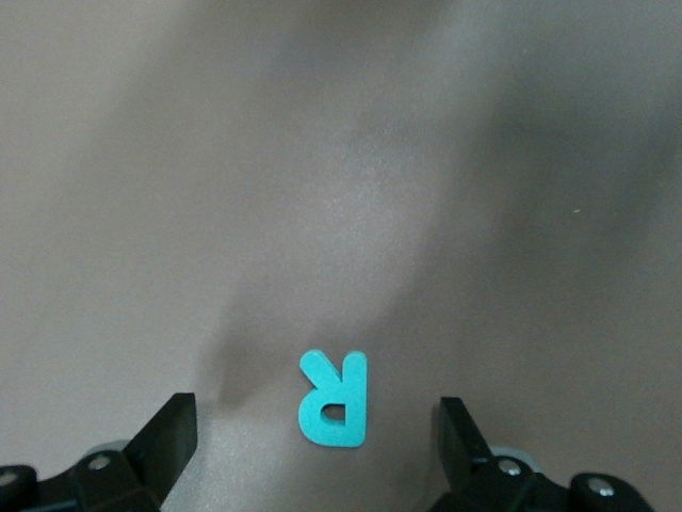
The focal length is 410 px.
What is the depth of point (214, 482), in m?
0.159
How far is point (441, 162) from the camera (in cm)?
17.0
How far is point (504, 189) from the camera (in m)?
0.167
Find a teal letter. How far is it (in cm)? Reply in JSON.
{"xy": [344, 389], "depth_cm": 15.4}
